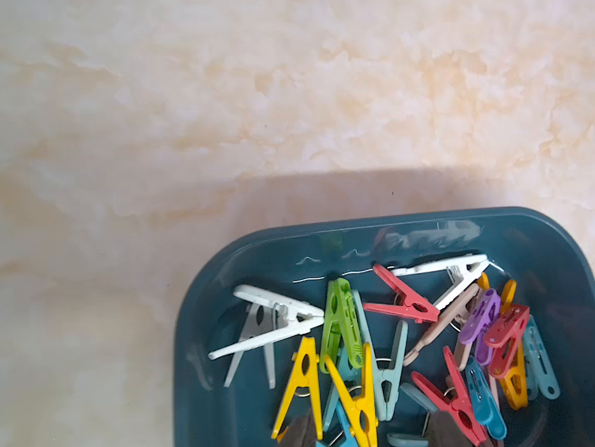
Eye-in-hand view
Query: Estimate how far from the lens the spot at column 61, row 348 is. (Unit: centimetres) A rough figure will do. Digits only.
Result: 23
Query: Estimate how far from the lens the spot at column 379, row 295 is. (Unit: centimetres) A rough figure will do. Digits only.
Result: 24
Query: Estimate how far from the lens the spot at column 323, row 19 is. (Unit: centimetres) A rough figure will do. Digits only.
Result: 32
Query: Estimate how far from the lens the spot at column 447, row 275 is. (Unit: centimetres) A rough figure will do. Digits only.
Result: 25
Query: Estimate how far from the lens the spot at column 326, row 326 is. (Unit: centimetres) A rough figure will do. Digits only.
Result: 22
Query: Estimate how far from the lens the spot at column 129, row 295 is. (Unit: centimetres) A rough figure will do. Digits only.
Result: 24
